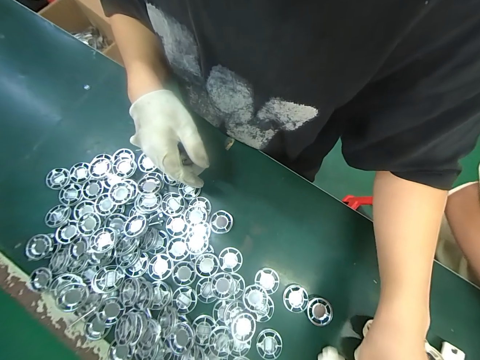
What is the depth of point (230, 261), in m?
0.334
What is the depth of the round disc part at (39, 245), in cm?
32.2
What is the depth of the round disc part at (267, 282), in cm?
33.1
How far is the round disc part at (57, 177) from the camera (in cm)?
35.7
